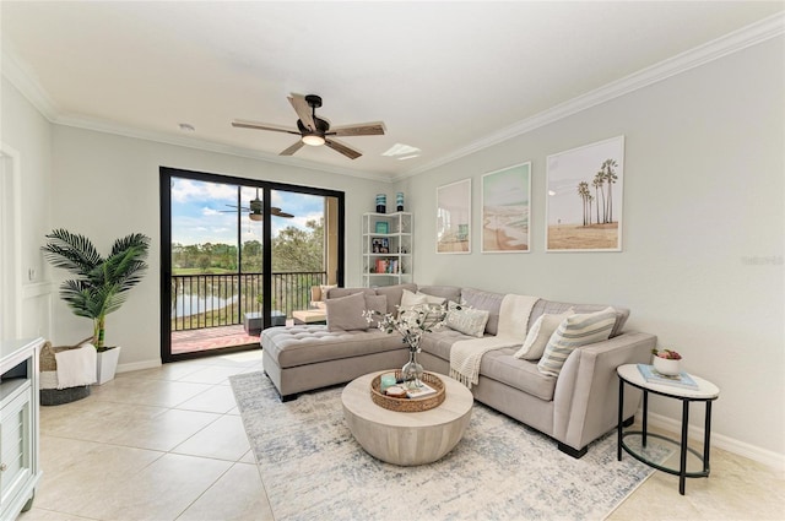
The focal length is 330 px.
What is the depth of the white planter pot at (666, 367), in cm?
200.4
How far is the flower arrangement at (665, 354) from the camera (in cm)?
202.2
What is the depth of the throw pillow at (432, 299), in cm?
407.2
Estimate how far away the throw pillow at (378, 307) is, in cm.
403.1
